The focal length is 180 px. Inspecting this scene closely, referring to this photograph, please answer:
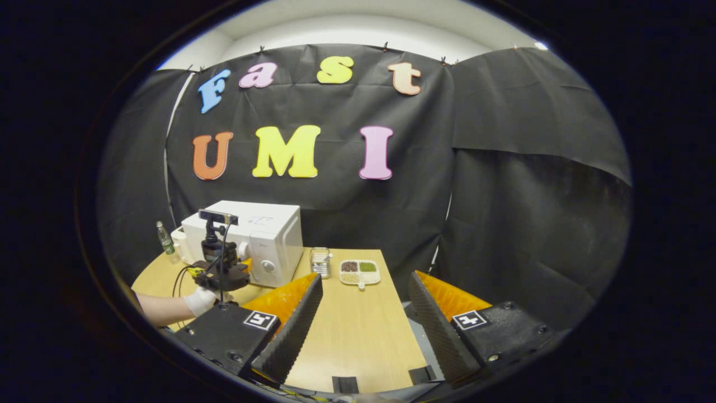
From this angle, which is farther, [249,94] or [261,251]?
[249,94]

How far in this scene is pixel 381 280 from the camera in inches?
24.56

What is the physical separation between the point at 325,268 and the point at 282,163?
2.013 ft

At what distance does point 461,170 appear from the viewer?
834 millimetres

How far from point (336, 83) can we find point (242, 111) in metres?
0.55

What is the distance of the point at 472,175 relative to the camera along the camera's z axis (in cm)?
75.8

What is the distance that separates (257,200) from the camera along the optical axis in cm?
85.3

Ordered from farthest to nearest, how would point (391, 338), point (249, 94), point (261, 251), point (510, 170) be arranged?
point (249, 94)
point (510, 170)
point (261, 251)
point (391, 338)

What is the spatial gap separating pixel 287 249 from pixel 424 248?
0.80m

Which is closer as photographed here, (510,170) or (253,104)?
(510,170)

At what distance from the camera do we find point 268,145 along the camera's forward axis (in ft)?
2.60

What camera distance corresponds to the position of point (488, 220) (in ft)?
2.18

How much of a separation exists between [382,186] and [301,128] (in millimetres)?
542

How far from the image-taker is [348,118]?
31.59 inches

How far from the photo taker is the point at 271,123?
758mm

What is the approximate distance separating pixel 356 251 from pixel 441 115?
941mm

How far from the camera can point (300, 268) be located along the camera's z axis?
661mm

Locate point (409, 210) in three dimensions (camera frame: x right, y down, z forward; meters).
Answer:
(0.255, 0.028, 0.943)

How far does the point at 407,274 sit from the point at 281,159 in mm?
1084

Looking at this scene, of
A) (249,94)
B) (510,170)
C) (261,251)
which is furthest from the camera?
(249,94)

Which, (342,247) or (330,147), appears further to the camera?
(342,247)

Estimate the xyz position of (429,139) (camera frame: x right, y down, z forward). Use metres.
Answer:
(0.366, -0.409, 0.854)

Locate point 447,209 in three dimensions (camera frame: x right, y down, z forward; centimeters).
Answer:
(50.3, 1.9, 96.6)
